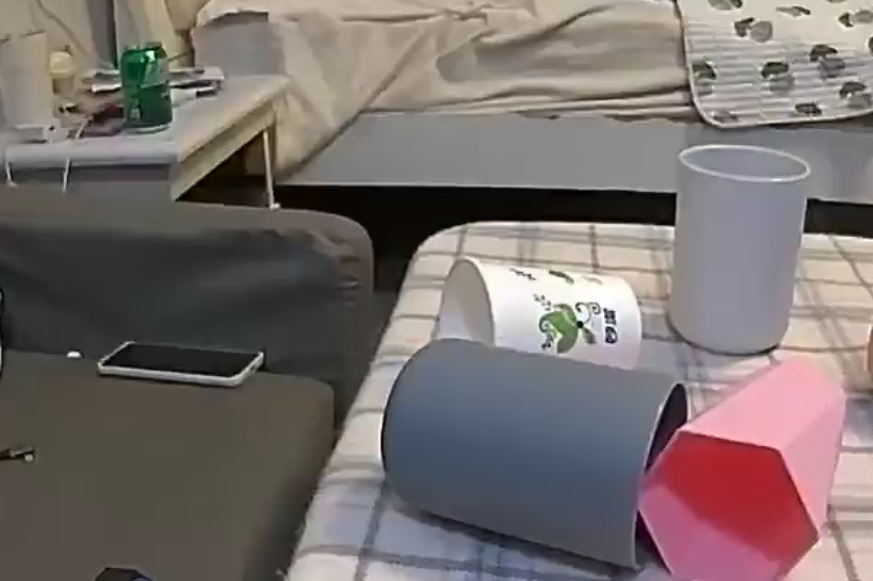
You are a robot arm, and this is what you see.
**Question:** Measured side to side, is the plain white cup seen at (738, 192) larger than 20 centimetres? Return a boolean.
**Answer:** False

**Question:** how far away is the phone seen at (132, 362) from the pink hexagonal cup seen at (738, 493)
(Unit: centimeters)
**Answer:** 73.1 centimetres

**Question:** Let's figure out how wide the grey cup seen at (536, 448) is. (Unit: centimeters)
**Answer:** 6.6 centimetres

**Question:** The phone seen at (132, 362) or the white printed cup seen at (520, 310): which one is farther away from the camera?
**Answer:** The phone

